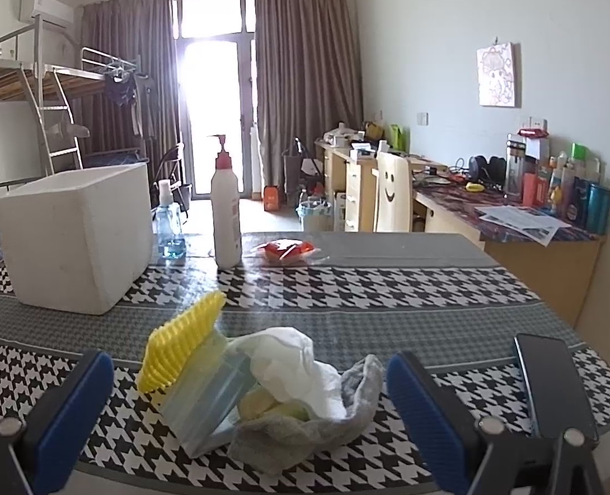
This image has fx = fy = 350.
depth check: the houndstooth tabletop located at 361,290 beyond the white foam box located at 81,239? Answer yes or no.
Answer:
yes
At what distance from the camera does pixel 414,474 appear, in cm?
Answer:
roughly 19.3 cm
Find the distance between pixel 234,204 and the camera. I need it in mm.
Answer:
roughly 477 mm
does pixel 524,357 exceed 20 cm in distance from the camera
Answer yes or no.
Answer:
yes
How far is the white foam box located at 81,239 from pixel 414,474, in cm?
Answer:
roughly 38.5 cm
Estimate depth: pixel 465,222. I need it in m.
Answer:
roughly 0.786 m
